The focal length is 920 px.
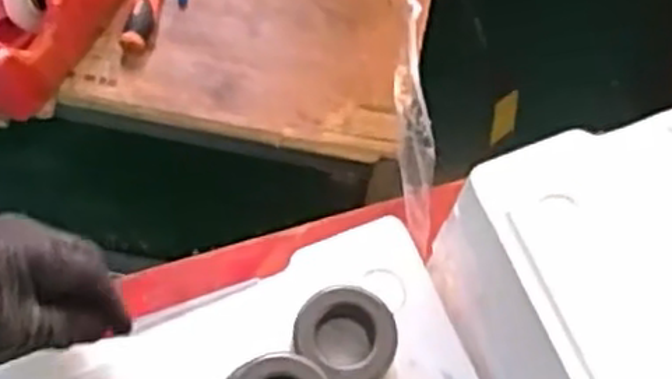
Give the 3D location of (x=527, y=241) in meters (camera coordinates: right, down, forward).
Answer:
(0.106, 0.029, 0.516)

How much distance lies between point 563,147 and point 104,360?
301 mm

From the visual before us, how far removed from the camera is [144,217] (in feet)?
4.989

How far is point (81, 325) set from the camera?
0.501 m

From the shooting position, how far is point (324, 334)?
566 mm

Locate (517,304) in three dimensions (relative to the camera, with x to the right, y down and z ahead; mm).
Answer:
(110, 70, 563)

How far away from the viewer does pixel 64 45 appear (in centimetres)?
80.9

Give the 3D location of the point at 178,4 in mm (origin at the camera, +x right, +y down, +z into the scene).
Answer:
(-150, -175, 867)

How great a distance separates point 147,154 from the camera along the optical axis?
5.011 feet

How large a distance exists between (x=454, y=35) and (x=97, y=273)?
1.067m

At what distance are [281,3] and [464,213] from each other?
1.322ft

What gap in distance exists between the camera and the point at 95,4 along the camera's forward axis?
0.828 meters

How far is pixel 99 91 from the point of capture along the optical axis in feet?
2.735

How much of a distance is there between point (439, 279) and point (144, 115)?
0.338m

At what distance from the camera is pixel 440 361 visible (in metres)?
0.570

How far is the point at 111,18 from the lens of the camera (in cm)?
85.6
